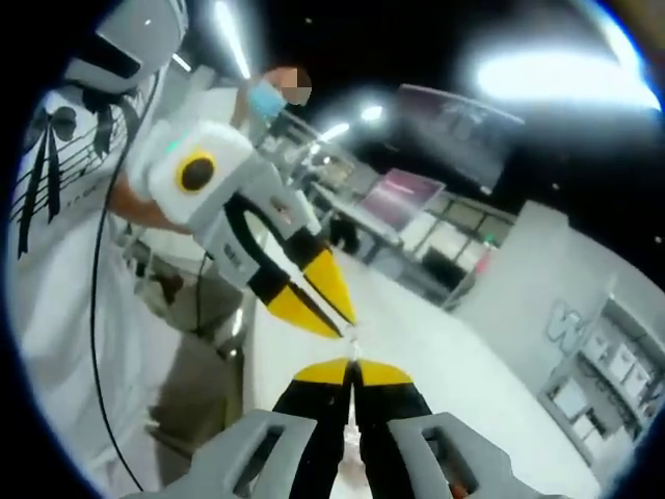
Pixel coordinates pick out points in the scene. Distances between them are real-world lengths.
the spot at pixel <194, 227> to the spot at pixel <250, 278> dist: 2.3 in
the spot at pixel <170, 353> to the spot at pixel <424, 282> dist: 100.1 in
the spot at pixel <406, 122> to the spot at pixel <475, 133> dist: 11.3 in
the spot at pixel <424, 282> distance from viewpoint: 98.2 in
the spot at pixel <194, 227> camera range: 5.1 in
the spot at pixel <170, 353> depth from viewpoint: 10.4 in
